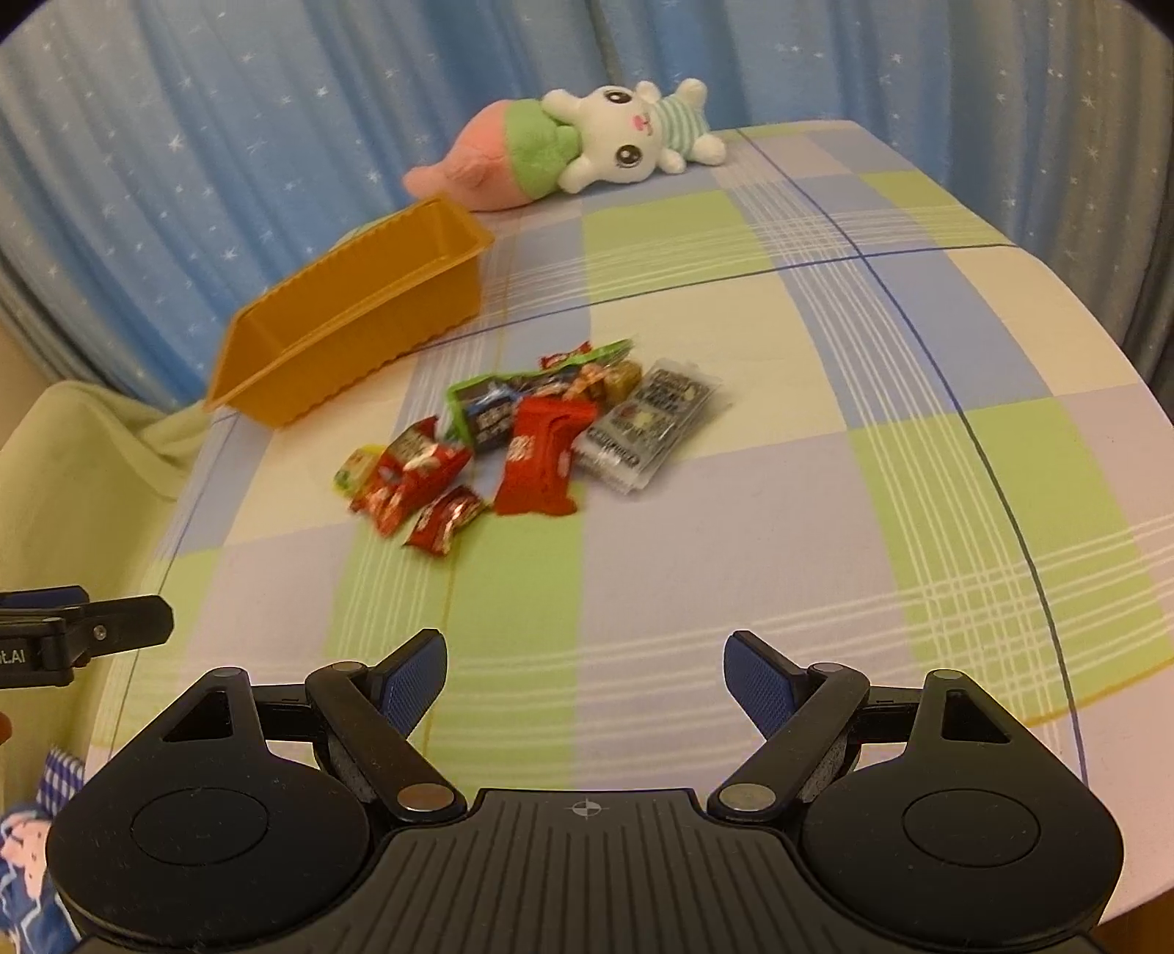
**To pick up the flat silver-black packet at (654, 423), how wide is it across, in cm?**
3.9 cm

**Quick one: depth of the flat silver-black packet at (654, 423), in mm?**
290 mm

